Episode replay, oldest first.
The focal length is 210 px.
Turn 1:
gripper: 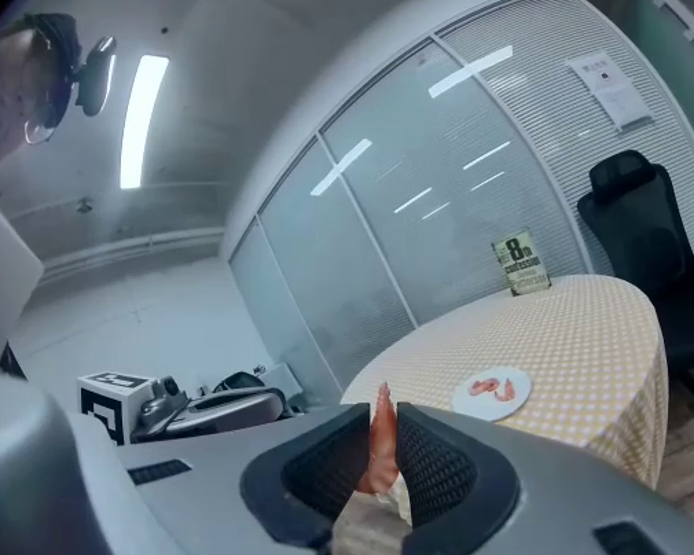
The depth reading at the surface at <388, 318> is 142 centimeters.
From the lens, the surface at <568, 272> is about 71 centimeters away.
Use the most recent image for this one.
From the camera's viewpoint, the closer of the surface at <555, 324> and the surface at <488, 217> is the surface at <555, 324>.
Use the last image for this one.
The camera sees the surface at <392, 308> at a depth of 138 centimeters.
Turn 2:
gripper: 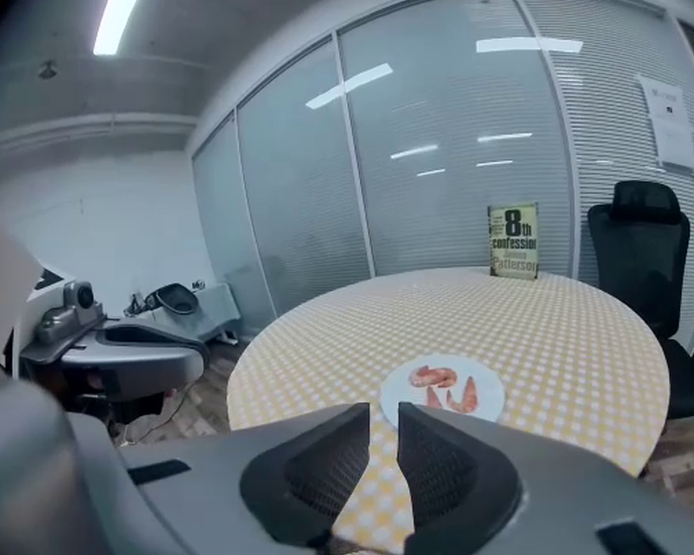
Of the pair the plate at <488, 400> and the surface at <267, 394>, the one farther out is the surface at <267, 394>.
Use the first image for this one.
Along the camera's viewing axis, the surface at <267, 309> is 239 centimeters out.
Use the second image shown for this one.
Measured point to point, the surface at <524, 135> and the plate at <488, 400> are 110 centimeters apart.
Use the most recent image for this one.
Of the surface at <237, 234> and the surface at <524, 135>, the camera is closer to the surface at <524, 135>.
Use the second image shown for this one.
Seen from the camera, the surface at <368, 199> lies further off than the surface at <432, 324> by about 73 centimeters.
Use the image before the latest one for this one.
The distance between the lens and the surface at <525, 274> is 63 centimeters.
